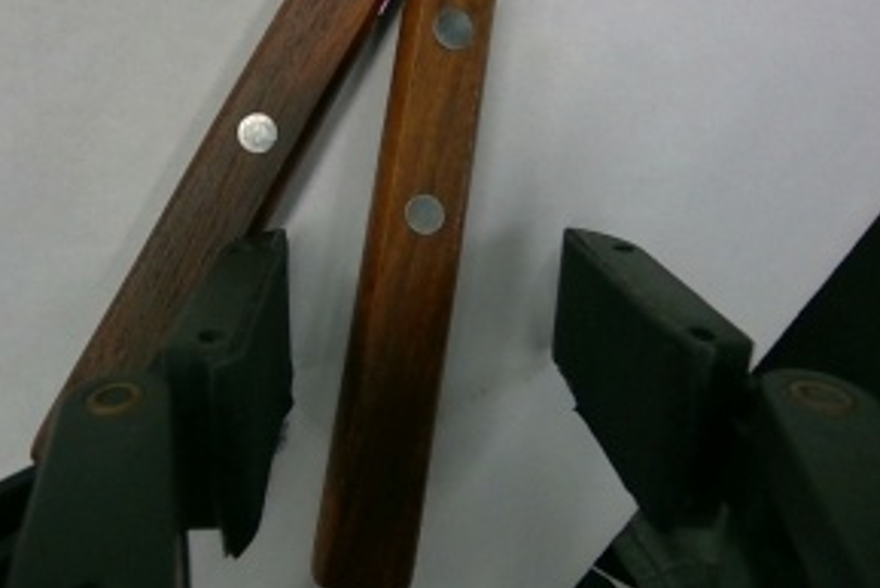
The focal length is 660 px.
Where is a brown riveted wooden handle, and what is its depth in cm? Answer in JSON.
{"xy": [373, 495], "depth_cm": 10.3}
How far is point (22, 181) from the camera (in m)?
0.108
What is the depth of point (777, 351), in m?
0.188
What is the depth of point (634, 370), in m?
0.076
